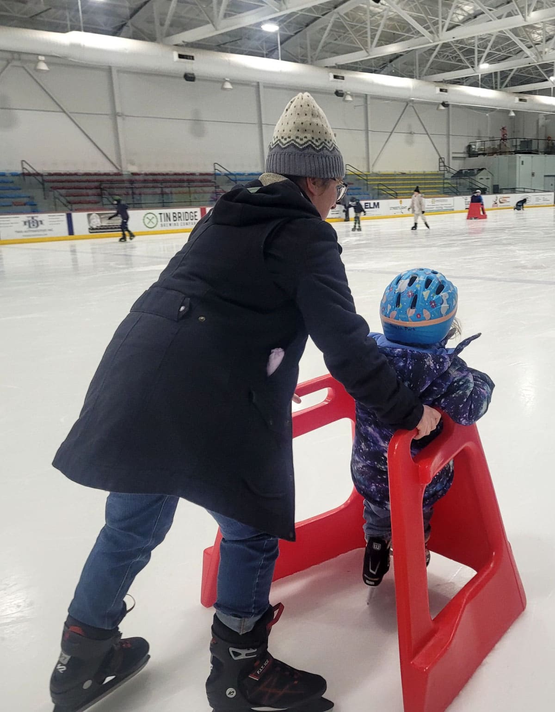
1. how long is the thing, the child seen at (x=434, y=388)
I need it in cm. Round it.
93
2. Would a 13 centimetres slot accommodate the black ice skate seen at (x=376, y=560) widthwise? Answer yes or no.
yes
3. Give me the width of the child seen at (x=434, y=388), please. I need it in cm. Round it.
37
